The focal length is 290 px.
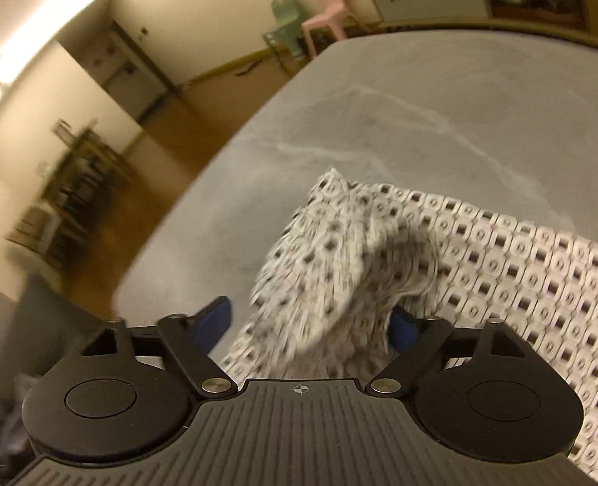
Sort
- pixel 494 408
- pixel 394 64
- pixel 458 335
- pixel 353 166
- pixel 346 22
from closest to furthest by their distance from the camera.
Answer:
pixel 494 408, pixel 458 335, pixel 353 166, pixel 394 64, pixel 346 22

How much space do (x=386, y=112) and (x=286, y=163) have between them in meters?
0.154

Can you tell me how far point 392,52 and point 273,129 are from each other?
0.273m

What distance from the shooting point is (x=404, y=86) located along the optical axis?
358 millimetres

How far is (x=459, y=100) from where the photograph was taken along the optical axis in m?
0.291

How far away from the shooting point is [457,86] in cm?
30.6

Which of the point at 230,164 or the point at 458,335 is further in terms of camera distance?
the point at 230,164

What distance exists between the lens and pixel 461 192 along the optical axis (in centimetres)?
23.2

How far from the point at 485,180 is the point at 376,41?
464 millimetres

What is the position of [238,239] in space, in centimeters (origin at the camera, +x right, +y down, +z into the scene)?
(-7.4, -0.5, 34.9)

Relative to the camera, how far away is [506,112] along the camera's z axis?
0.246m

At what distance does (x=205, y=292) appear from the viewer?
33.1cm

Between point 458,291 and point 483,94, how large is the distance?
0.267 meters

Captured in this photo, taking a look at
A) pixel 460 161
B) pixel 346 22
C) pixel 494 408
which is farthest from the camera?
pixel 346 22

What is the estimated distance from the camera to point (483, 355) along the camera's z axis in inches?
2.46

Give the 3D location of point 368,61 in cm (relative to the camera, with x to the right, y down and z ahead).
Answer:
(12.9, -33.9, 45.3)

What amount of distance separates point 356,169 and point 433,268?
0.156 meters

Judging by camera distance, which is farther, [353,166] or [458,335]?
[353,166]

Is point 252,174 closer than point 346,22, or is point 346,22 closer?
point 252,174

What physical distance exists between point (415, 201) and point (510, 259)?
0.336ft

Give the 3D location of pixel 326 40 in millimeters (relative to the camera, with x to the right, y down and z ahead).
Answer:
(190, -1461, 1716)

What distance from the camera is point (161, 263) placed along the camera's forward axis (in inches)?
16.62

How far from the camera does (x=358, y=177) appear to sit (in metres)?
0.306
